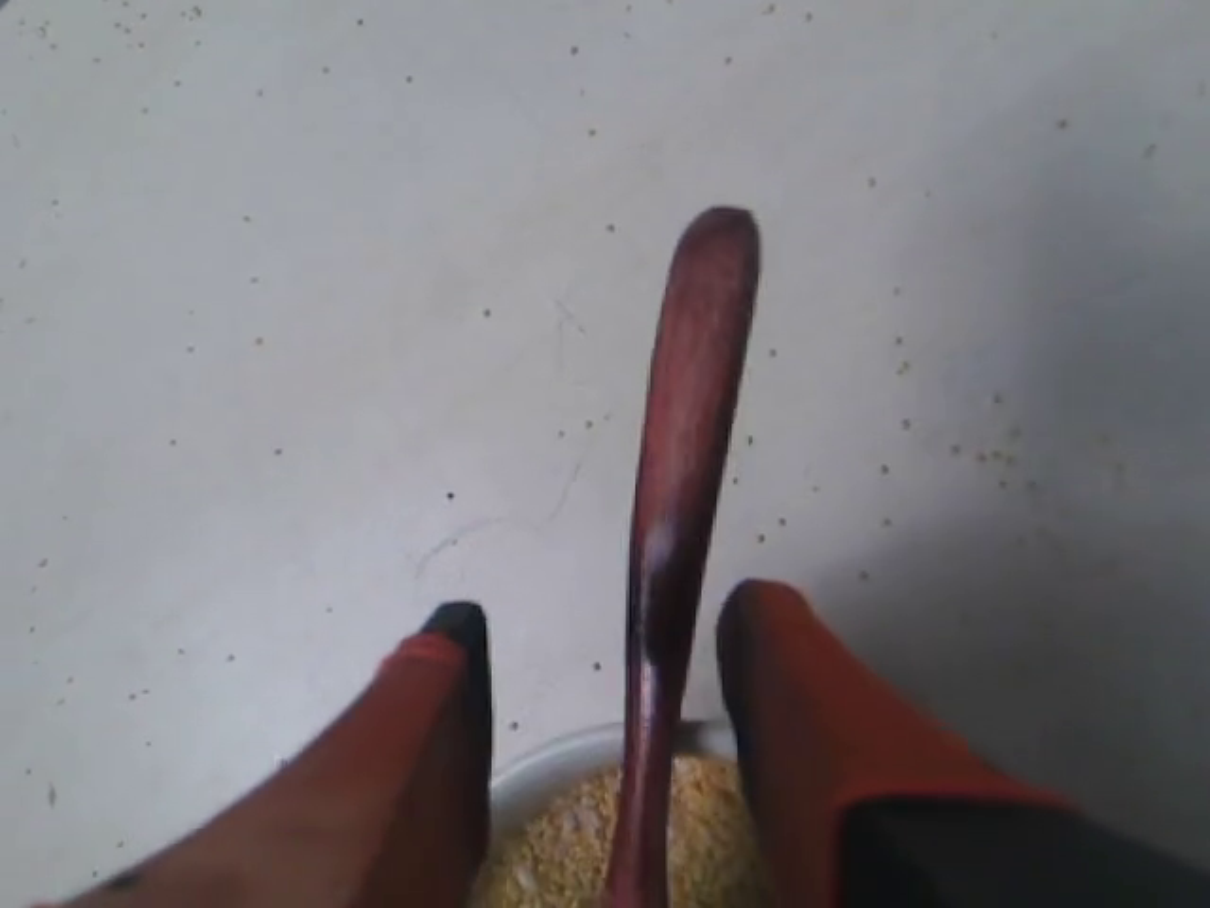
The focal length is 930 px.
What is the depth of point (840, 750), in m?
0.080
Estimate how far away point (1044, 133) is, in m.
0.173
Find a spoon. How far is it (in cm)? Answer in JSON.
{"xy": [715, 260], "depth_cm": 13.7}
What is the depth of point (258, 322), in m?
0.249
